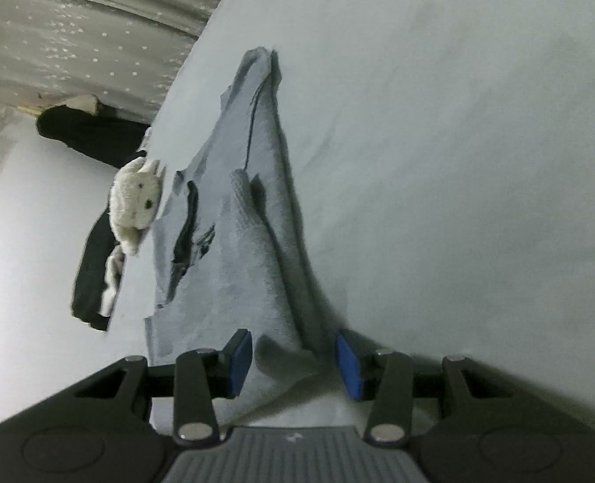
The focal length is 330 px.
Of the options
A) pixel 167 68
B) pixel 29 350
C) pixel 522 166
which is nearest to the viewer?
pixel 522 166

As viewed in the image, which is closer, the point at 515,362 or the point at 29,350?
the point at 515,362

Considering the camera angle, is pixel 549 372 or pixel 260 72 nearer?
pixel 549 372

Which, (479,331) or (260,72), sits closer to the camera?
(479,331)

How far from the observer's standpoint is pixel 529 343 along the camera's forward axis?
0.078 meters

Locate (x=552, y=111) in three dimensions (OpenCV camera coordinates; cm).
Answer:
(9.1, -4.8, 8.4)

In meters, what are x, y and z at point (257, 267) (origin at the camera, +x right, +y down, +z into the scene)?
(-0.023, 0.015, 0.186)

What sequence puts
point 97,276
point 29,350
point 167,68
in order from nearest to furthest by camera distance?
point 97,276 < point 29,350 < point 167,68

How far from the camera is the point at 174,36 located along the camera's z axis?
6.114ft

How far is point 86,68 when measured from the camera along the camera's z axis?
72.41 inches

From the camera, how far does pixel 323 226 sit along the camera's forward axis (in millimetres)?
177

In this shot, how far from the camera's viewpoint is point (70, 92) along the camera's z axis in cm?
195.6

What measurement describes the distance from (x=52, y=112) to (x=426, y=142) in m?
2.862

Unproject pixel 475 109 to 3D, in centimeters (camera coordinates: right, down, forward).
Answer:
(7.4, -5.5, 11.3)

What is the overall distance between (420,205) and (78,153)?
9.278 ft

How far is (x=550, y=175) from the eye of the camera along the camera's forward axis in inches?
3.29

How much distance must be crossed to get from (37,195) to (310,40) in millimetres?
2488

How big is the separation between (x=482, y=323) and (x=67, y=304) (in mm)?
2266

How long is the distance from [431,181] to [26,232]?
2473 mm

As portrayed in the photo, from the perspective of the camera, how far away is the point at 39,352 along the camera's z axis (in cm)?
144.5

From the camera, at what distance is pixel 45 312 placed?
5.187 feet

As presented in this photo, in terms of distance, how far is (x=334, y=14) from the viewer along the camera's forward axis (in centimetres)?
23.3

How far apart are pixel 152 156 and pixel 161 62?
1.540 metres
